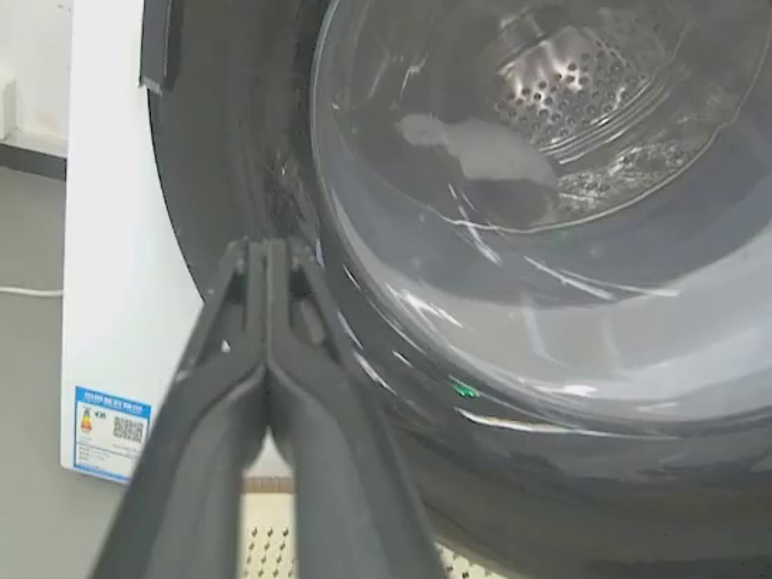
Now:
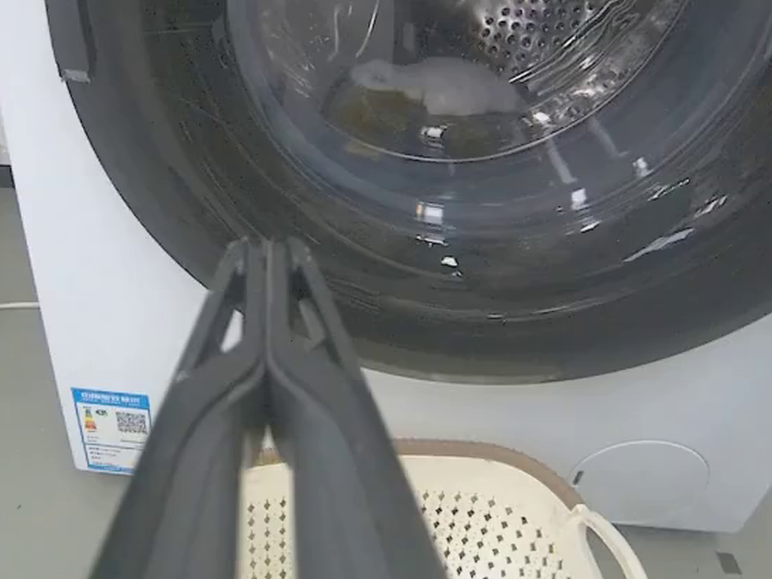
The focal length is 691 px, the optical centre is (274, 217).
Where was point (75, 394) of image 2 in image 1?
[78, 392]
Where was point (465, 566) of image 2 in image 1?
out of view
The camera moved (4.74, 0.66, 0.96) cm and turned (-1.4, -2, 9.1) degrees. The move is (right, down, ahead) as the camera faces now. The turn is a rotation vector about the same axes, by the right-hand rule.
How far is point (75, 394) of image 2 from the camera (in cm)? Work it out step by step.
In image 1: (78, 392)
Lens distortion: small
Without the rotation = (78, 392) rotated by (1.4, 2, -9.1) degrees = (133, 399)
Disparity in x = 133 - 75 = 58 px
Pixels from centre = 133 - 274 = -141 px
Depth = (focal length × move right - pixels from centre × move ahead) / disparity = (691 × 4.74 - (-141) × 0.96) / 58 = (3275.34 - (-135.36)) / 58 = 3410.7 / 58 = 58.8 cm
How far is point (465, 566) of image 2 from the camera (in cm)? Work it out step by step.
In image 1: out of view, so can't triangulate
Estimated depth ≈ 57.3 cm
